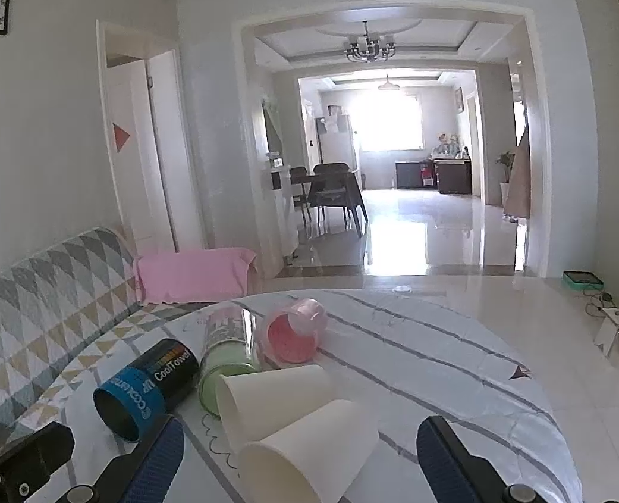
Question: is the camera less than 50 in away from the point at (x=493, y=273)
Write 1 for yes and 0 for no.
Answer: 0

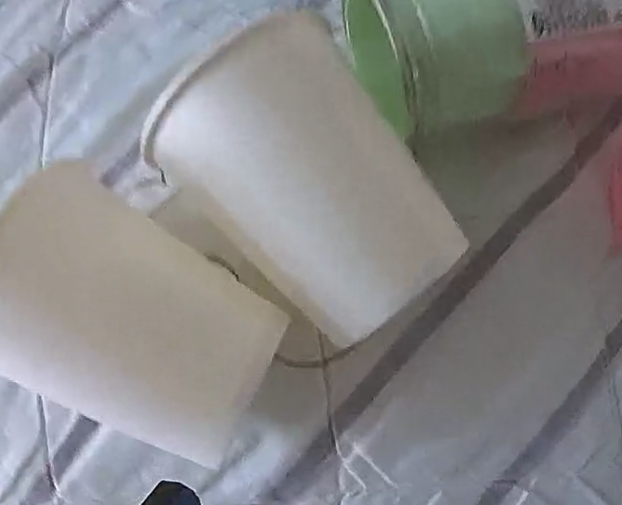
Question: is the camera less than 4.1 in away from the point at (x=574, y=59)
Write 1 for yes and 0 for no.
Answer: 0

